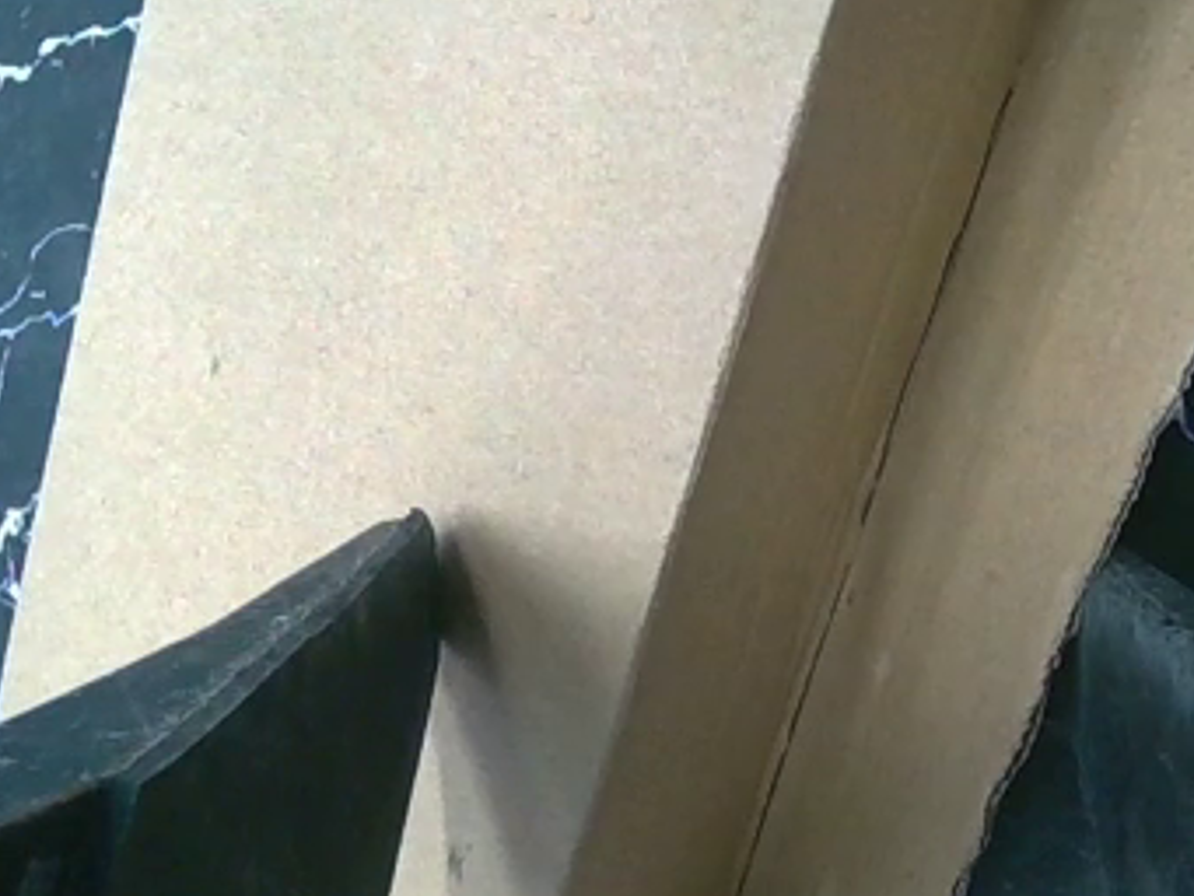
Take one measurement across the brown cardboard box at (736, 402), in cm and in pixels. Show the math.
Physical size ≈ 12.8 cm
Opposite edges: (97, 261), (1129, 489)
Apparent size = √((1129 - 97)² + (489 - 261)²) = 1057 px
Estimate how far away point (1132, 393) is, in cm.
15.3
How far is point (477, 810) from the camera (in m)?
0.15
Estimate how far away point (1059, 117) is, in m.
0.16
